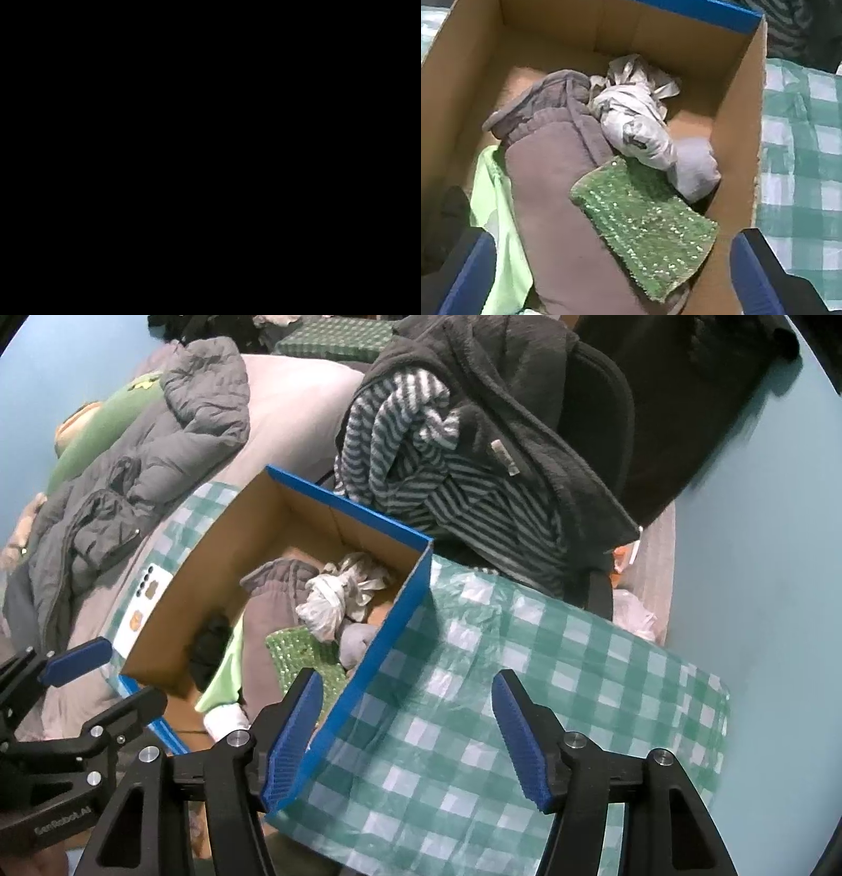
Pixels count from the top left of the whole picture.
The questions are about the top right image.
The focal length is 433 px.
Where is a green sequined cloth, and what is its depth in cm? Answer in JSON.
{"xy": [645, 227], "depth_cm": 29.6}
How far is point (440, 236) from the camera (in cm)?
28.9
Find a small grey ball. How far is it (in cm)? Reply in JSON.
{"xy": [695, 168], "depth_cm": 31.1}
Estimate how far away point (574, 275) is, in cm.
29.0
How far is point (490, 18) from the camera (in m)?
0.362
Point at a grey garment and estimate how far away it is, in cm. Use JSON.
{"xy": [571, 210], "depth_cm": 29.4}
